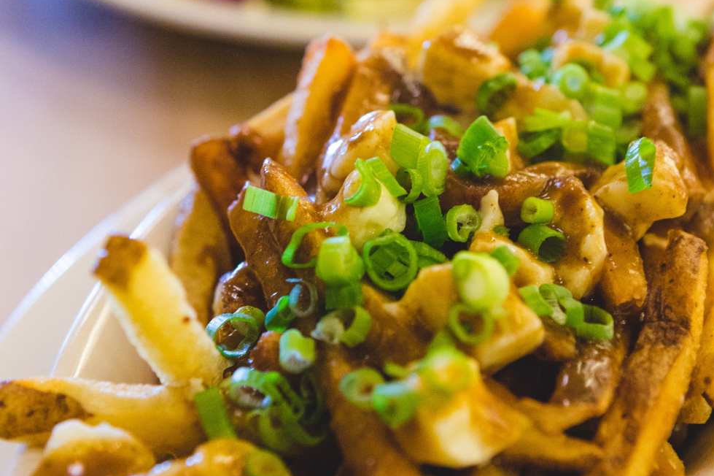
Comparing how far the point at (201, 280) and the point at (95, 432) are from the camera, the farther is the point at (201, 280).
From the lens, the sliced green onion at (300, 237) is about 21 centimetres away.
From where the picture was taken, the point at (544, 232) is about 22 centimetres away.
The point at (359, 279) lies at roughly 21 centimetres from the camera.
